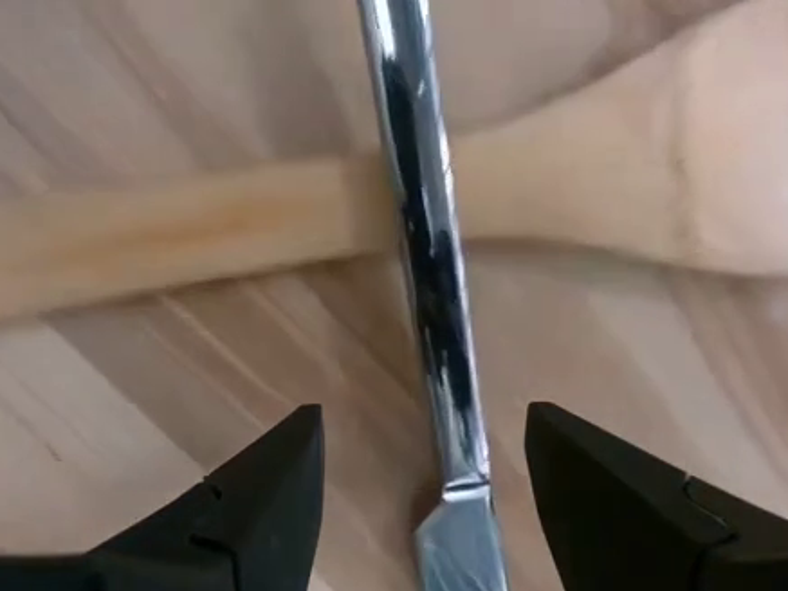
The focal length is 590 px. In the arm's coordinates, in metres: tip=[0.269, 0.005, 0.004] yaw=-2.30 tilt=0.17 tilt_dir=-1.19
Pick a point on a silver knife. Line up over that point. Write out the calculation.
Silver knife: pixel (412, 271)
Spot straight below the gripper: (429, 403)
Offset right in the image ≈ -0.004 m
Offset up in the image ≈ 0.027 m
Image right, in the arm's axes = (cos(yaw), sin(yaw)) = (cos(-2.30), sin(-2.30)) = (-0.666, -0.746)
Image up, in the arm's axes = (-sin(yaw), cos(yaw)) = (0.746, -0.666)
Move = offset right · image right + offset up · image up = -0.004 · (-0.666, -0.746) + 0.027 · (0.746, -0.666) = (0.023, -0.015) m
New position = tip + move = (0.269, 0.005) + (0.023, -0.015) = (0.292, -0.010) m
Distance to move = √(0.023² + (-0.015)²) = 0.027 m
Lined up already (within 0.02 m)? 0.027 ≥ 0.02, so no
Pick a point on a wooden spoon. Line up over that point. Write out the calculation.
Wooden spoon: pixel (330, 199)
Spot straight below the gripper: (429, 403)
Offset right in the image ≈ -0.020 m
Offset up in the image ≈ 0.040 m
Image right, in the arm's axes = (cos(yaw), sin(yaw)) = (cos(-2.30), sin(-2.30)) = (-0.666, -0.746)
Image up, in the arm's axes = (-sin(yaw), cos(yaw)) = (0.746, -0.666)
Move = offset right · image right + offset up · image up = -0.020 · (-0.666, -0.746) + 0.040 · (0.746, -0.666) = (0.043, -0.012) m
New position = tip + move = (0.269, 0.005) + (0.043, -0.012) = (0.312, -0.007) m
Distance to move = √(0.043² + (-0.012)²) = 0.045 m
Lined up already (within 0.02 m)? 0.045 ≥ 0.02, so no
